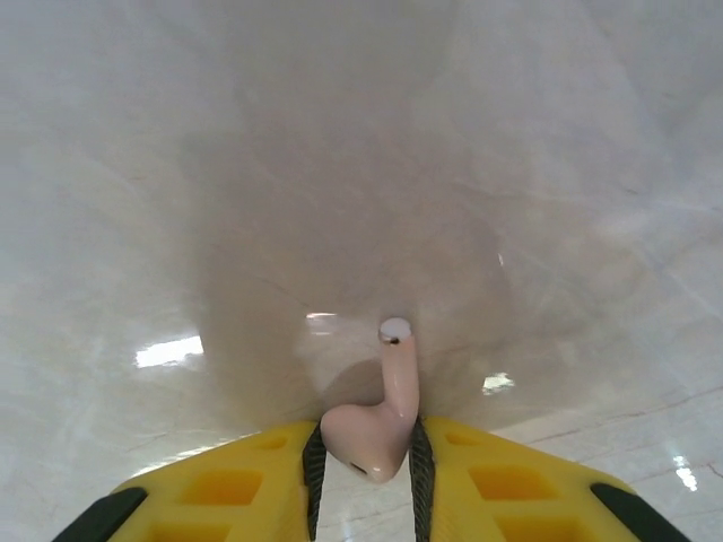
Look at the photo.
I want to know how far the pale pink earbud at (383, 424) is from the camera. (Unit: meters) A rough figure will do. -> The pale pink earbud at (383, 424) has a depth from the camera of 0.08 m.
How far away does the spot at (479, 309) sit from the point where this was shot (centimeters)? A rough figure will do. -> The spot at (479, 309) lies at roughly 8 cm from the camera.
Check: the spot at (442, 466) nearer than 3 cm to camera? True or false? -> false
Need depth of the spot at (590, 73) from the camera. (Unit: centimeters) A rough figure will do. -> In camera coordinates, the spot at (590, 73) has a depth of 6 cm.
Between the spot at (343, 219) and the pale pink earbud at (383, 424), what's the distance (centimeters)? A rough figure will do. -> distance from the spot at (343, 219) to the pale pink earbud at (383, 424) is roughly 4 cm
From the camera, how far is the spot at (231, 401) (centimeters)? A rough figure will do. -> The z-distance from the camera to the spot at (231, 401) is 9 cm.
